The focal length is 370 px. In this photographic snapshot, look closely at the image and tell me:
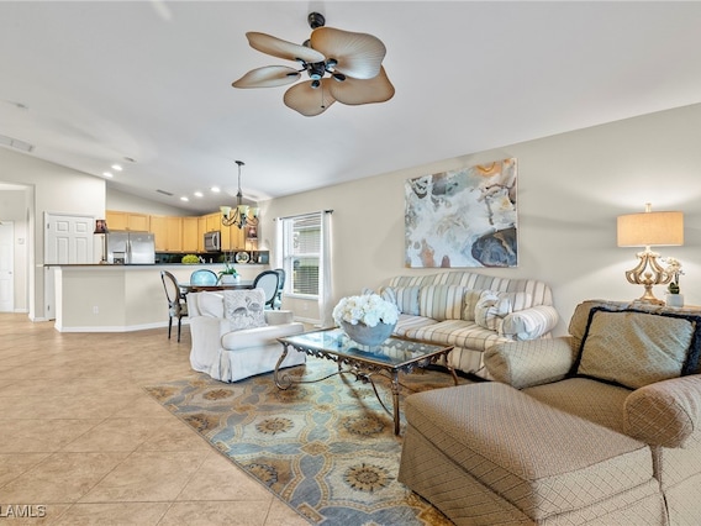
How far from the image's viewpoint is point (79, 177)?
729 centimetres

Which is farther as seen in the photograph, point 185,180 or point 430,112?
point 185,180

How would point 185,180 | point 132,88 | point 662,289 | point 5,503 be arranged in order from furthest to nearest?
point 185,180
point 132,88
point 662,289
point 5,503

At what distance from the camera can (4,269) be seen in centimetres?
827

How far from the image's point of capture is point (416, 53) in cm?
268

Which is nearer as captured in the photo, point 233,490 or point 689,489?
point 689,489

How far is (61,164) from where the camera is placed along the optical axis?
23.1 feet

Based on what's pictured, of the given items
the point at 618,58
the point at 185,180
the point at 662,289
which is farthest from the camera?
the point at 185,180

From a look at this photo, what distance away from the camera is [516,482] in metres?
1.14

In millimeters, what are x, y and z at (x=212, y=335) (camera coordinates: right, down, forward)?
(-1274, 669, 3415)

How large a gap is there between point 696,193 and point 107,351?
609 centimetres

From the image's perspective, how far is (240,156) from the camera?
5.16 meters

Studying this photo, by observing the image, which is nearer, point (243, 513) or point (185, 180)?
point (243, 513)

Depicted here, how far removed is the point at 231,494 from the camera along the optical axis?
5.59 ft

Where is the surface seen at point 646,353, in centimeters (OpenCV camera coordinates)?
(135, 41, 165)

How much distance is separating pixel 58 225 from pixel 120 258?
4.45 ft

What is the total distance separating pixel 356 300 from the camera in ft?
8.38

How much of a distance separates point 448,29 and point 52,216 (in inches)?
306

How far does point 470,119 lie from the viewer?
3445 mm

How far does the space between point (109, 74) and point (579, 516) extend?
15.6ft

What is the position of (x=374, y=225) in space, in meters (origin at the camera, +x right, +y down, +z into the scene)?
(0.35, -0.54, 5.22)

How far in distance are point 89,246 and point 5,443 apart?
622 cm

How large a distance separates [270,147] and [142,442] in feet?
11.9
